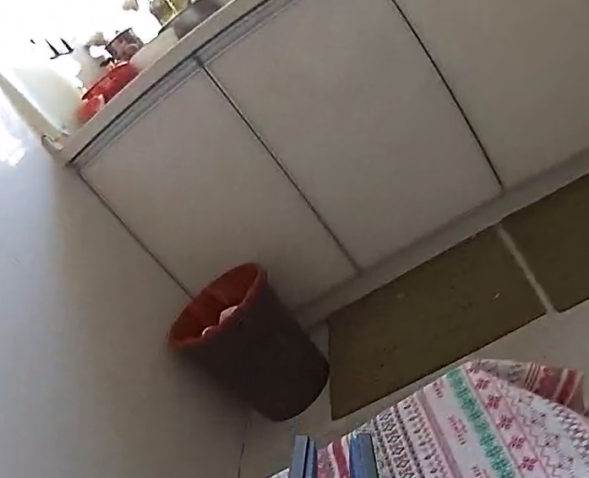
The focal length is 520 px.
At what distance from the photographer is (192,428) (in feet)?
3.42

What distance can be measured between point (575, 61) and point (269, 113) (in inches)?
26.95

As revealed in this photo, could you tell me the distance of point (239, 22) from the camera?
3.322ft

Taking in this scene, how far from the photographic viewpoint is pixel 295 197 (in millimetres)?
1192

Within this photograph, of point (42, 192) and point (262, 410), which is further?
point (262, 410)

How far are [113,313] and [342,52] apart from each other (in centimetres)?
71.4

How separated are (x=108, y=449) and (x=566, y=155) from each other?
1159mm

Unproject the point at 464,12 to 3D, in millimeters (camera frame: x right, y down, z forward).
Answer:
(336, -483, 971)

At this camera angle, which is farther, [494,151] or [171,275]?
[171,275]

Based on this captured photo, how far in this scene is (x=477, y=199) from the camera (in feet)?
3.85

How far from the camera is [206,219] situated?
1.22 meters

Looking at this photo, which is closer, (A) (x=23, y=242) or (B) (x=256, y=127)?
(A) (x=23, y=242)

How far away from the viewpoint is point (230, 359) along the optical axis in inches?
41.44

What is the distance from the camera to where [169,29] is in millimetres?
1278

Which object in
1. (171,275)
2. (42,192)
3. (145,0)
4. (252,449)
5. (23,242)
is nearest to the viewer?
(23,242)

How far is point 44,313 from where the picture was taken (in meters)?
0.87

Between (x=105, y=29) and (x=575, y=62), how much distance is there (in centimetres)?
138.3

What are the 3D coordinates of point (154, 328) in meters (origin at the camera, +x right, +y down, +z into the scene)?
(-0.316, 0.192, 1.128)

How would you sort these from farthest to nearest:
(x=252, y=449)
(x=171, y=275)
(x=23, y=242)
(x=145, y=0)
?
(x=145, y=0), (x=171, y=275), (x=252, y=449), (x=23, y=242)

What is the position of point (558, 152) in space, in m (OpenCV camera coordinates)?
(0.608, -0.223, 1.103)

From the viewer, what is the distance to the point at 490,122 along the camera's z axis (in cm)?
108.1

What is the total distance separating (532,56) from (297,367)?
860 millimetres

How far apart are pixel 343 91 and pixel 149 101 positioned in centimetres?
41.9
